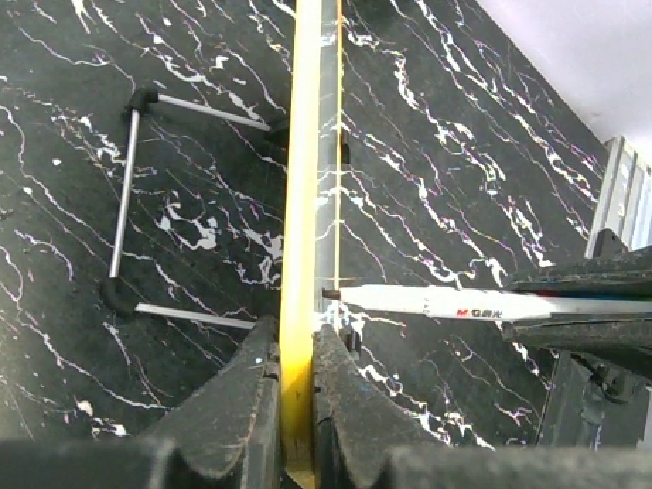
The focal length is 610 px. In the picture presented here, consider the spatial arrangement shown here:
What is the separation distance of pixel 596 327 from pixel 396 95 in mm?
432

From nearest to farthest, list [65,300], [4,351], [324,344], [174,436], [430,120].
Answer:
1. [174,436]
2. [324,344]
3. [4,351]
4. [65,300]
5. [430,120]

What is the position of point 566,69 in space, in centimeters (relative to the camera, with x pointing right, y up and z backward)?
(30.6, 22.2, -79.2)

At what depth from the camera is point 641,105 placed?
2.582 ft

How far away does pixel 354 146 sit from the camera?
519mm

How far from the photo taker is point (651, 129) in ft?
2.633

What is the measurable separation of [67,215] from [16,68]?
0.100 m

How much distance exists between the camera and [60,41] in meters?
0.393

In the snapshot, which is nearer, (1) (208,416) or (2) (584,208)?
(1) (208,416)

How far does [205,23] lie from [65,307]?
0.845 feet

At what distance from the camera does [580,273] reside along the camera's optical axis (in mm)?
192

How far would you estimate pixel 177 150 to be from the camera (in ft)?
1.356

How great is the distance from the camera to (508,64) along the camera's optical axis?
73.8cm

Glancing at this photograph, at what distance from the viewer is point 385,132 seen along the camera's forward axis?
0.552 metres

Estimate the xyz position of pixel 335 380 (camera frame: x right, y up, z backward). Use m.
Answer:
(0.002, -0.023, -0.101)

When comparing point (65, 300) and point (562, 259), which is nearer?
point (65, 300)

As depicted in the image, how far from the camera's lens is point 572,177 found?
2.371ft

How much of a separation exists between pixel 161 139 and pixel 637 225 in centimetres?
61.3

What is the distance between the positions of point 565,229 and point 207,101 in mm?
418

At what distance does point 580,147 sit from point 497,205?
0.750 ft

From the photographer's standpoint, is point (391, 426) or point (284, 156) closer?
point (391, 426)

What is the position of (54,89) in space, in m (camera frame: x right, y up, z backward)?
(-0.170, 0.097, -0.378)

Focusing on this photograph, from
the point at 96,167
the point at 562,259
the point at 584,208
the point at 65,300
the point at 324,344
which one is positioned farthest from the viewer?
the point at 584,208
